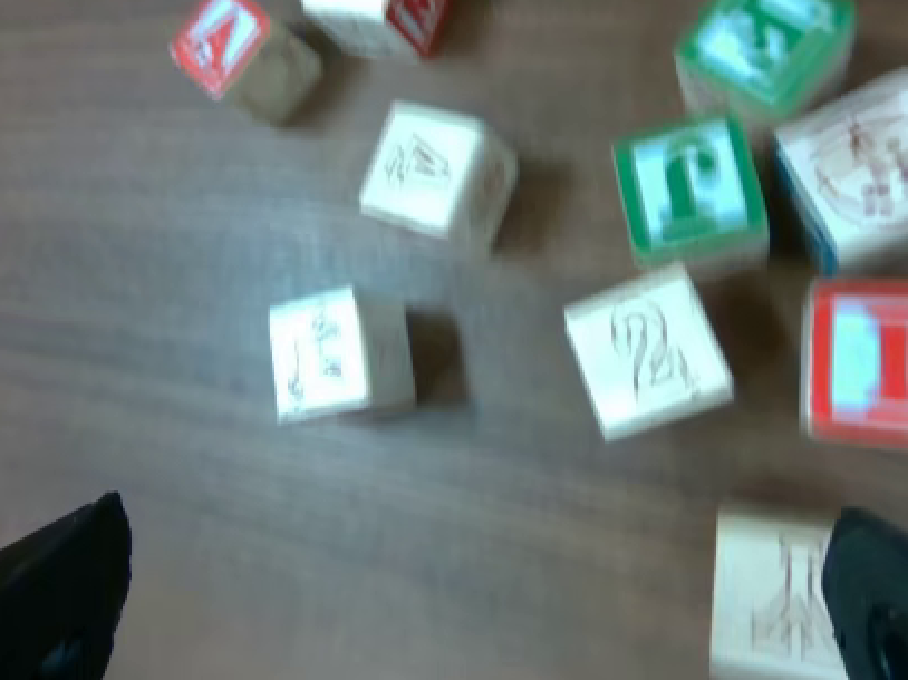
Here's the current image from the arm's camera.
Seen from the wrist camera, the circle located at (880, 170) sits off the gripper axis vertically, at 2.8 cm up.
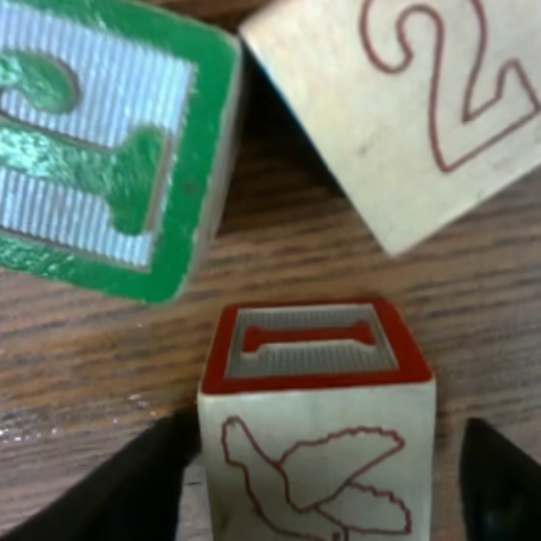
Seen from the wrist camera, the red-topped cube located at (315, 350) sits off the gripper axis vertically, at 2.6 cm up.
